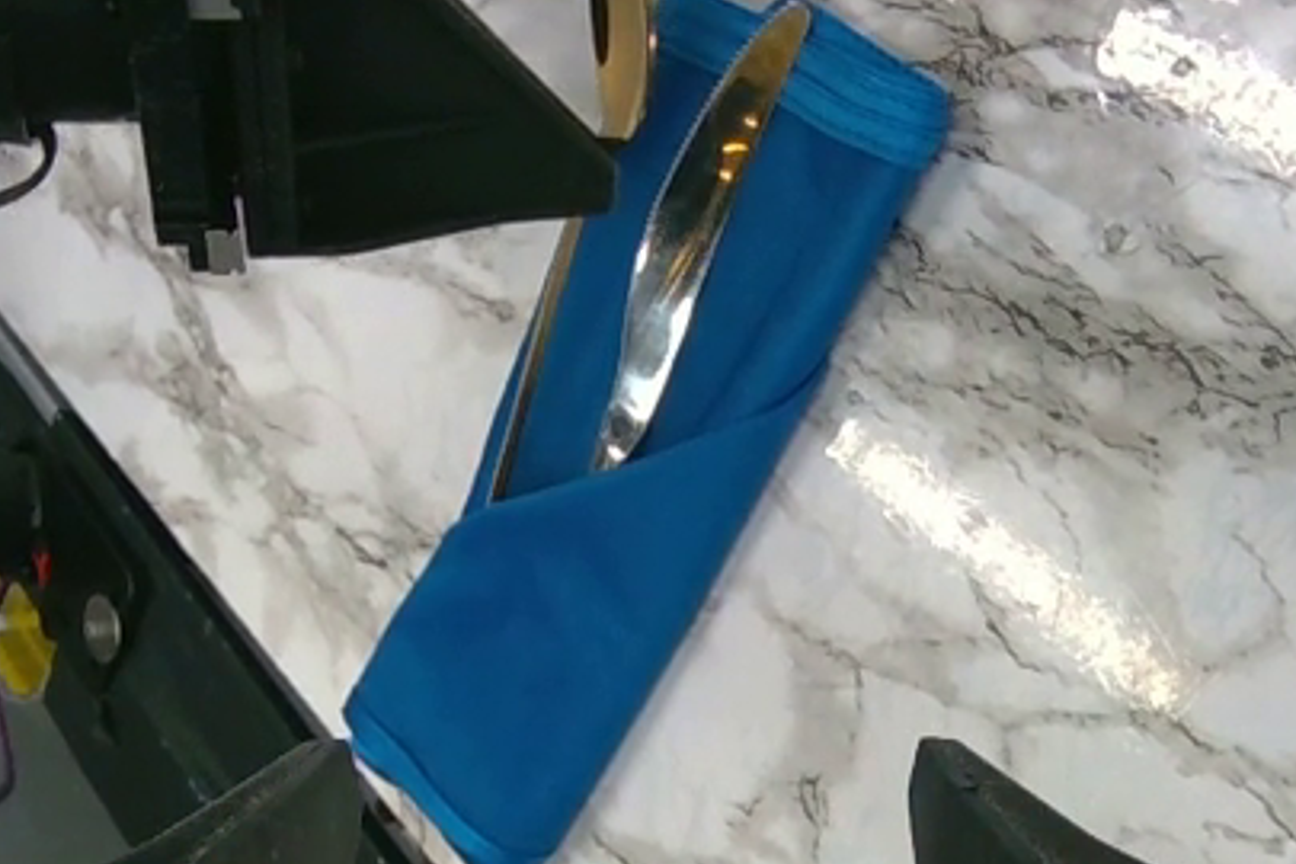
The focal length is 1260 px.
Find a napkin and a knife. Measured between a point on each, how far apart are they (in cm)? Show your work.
Napkin: at (526, 648), depth ~ 35.5 cm
Knife: at (689, 216), depth ~ 31.6 cm
Difference across the image ~ 11.9 cm
Depth difference = 35.5 - 31.6 = 3.9 cm
Straight-line distance = sqrt(difference across the image**2 + depth difference**2) = sqrt(11.9**2 + 3.9**2) = 12.5 cm
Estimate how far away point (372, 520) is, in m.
0.429
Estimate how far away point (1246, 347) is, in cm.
24.8
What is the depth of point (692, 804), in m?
0.349
